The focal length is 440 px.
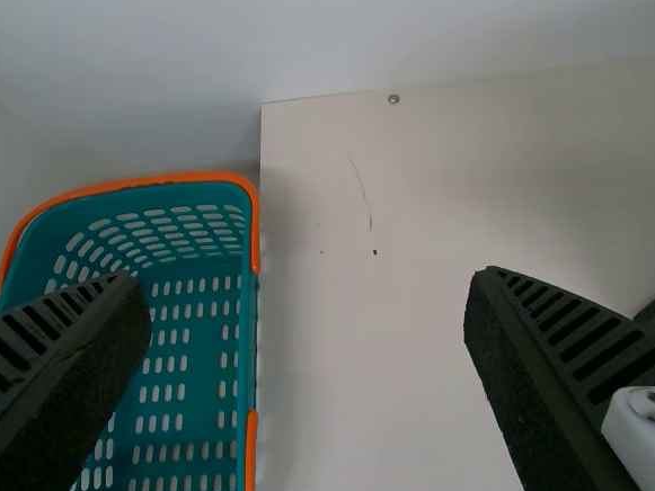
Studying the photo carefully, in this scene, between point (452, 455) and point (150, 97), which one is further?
point (150, 97)

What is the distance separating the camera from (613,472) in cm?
6.1

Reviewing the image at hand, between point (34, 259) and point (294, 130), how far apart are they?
13.02 inches

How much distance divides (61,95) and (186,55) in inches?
7.33

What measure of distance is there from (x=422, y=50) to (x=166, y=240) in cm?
41.5

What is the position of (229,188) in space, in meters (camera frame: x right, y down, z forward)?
(-0.111, -0.064, 0.500)

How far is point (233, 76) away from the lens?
0.54m

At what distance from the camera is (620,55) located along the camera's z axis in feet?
1.72

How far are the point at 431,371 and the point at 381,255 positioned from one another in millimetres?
131

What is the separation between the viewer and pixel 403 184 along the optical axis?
0.51 metres

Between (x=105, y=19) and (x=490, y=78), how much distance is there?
456mm

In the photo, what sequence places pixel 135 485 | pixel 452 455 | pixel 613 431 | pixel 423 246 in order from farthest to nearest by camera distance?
pixel 135 485 > pixel 423 246 > pixel 452 455 > pixel 613 431

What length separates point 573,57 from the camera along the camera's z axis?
527mm

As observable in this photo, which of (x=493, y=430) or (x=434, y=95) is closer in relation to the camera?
(x=493, y=430)

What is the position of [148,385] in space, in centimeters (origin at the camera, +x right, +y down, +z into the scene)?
(-24.5, 19.2, 60.6)

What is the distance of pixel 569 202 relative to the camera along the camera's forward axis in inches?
18.61

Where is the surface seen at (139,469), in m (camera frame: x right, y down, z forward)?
(-0.241, 0.286, 0.565)

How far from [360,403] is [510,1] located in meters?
0.44

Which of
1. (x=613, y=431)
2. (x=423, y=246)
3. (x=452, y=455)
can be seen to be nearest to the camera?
(x=613, y=431)

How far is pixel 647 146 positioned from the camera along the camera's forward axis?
19.15 inches

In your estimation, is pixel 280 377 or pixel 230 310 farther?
pixel 230 310

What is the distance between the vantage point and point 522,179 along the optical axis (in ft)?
1.61

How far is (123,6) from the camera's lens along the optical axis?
45.7cm
